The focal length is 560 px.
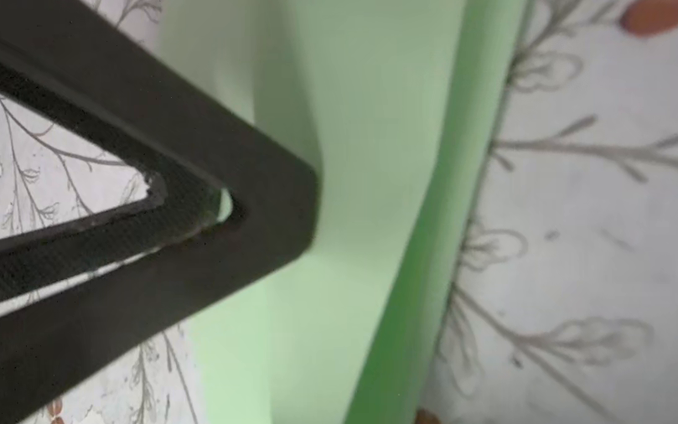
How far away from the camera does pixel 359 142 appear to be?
0.10 meters

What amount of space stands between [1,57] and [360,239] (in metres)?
0.07

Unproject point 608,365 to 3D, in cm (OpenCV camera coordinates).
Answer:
(3.3, 1.9, 8.3)

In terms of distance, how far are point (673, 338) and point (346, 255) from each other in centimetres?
4.7

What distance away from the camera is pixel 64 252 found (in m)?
0.10

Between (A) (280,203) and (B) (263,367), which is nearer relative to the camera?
(A) (280,203)

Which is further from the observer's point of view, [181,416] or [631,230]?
[181,416]

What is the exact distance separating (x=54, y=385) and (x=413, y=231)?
6.0 cm

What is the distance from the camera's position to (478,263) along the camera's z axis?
93 millimetres

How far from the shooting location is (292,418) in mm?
111

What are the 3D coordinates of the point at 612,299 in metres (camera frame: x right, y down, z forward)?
(0.034, 0.011, 0.083)

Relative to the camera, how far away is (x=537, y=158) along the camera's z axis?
0.09 meters

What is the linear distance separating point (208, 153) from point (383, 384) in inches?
1.88

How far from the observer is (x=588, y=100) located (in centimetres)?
8.6

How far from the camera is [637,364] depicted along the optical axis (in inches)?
3.19

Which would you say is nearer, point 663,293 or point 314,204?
point 663,293

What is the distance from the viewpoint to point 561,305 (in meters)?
0.09

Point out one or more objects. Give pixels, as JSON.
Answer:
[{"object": "paper", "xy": [359, 81]}]
